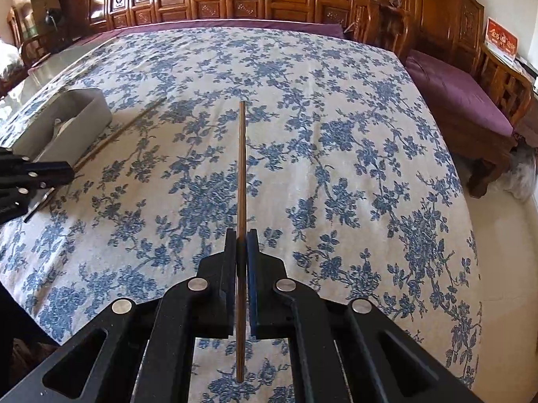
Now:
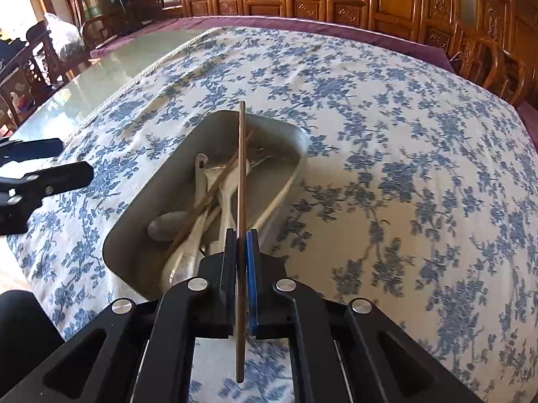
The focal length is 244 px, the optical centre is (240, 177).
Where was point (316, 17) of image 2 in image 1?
[217, 15]
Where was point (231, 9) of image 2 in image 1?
[146, 18]
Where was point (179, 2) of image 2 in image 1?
[104, 17]
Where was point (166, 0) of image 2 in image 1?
[93, 16]
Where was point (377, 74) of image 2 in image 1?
[216, 46]
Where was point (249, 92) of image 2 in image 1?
[106, 80]
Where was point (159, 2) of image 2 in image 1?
[87, 19]
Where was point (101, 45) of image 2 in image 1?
[36, 63]
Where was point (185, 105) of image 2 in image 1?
hidden
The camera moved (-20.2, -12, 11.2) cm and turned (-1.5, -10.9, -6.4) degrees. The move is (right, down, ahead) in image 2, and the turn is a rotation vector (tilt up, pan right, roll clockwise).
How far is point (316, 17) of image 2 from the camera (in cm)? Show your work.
Match in image 1: (217, 15)
Lens distortion: too large to triangulate
Depth ≈ 102.6 cm
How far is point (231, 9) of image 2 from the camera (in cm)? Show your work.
Match in image 1: (146, 18)
Lens distortion: too large to triangulate
Depth ≈ 121.8 cm
